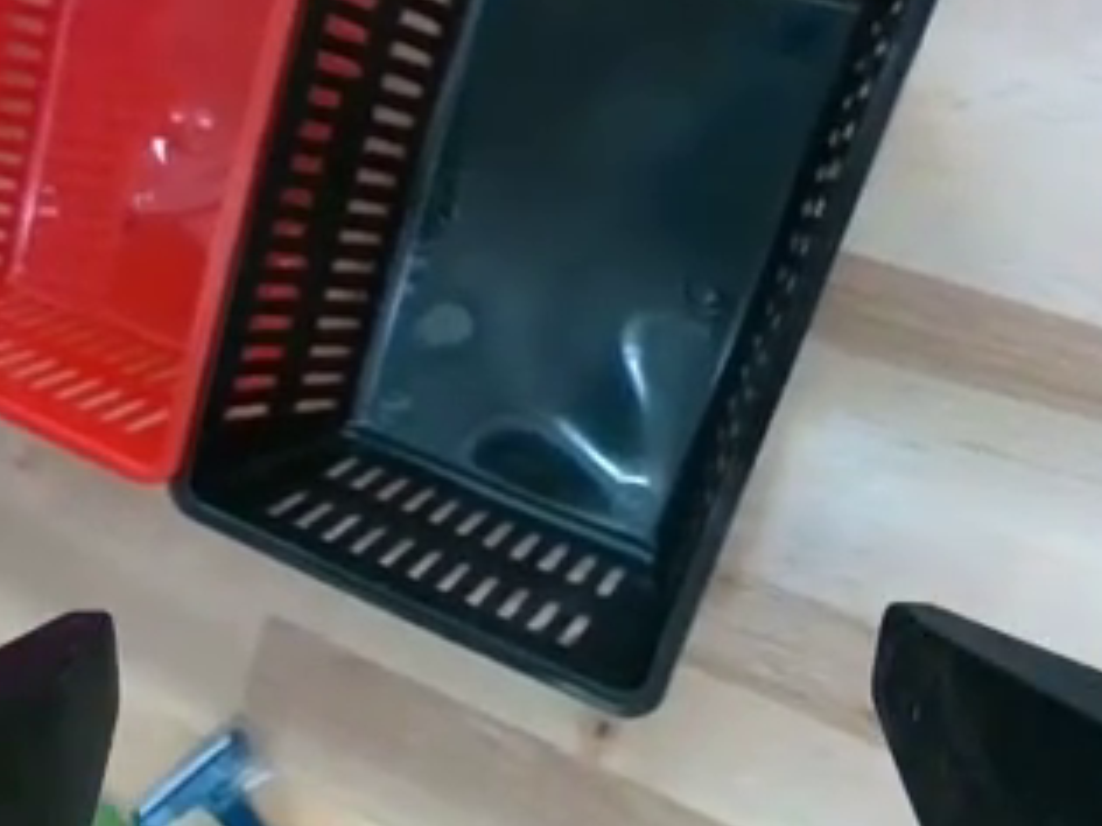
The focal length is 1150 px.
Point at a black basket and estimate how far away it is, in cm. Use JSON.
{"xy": [610, 29], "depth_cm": 24.5}
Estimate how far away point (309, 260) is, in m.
0.250
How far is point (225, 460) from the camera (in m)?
0.250
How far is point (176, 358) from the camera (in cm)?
29.9
